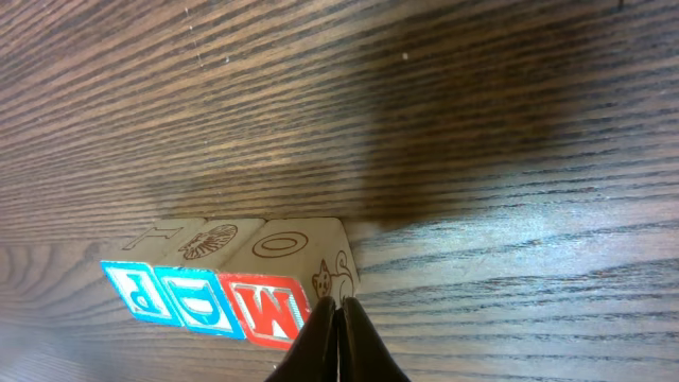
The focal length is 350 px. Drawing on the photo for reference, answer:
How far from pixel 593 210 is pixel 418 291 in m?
0.06

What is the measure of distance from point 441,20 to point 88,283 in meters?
0.25

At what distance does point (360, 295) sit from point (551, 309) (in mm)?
61

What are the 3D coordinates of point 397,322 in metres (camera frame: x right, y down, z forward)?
(0.023, 0.049, 0.128)

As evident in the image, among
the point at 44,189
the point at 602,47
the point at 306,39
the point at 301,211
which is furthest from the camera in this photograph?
the point at 44,189

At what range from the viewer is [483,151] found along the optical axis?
0.09m

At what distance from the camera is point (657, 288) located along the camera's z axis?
8.7 centimetres

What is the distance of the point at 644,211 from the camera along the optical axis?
0.262 feet

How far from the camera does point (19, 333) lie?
1.075 feet

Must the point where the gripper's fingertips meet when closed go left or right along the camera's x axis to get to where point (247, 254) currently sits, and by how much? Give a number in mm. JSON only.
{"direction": "left", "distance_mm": 28}

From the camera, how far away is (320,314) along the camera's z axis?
0.263ft

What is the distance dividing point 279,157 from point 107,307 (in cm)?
19.1

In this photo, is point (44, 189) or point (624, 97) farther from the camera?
point (44, 189)

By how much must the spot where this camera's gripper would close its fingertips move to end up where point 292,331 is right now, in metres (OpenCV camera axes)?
(-0.013, 0.008, 0.009)

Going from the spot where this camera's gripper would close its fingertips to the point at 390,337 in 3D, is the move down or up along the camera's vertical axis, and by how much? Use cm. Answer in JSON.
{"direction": "down", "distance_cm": 2.3}

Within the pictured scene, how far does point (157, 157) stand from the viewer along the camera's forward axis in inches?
5.34

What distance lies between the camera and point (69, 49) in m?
0.13

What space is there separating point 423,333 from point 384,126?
78 millimetres

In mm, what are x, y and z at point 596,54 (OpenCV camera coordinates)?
(54, -28, 70)

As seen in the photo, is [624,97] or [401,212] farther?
[401,212]

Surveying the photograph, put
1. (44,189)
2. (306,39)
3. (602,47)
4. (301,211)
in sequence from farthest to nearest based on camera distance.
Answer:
(44,189), (301,211), (306,39), (602,47)

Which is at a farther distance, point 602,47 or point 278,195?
point 278,195

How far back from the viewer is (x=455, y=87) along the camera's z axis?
0.08 metres

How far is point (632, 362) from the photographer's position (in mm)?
99

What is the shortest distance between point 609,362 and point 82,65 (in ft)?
0.67

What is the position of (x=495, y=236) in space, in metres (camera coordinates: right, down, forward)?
(0.045, 0.013, 0.097)

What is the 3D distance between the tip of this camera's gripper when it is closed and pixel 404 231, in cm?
3.3
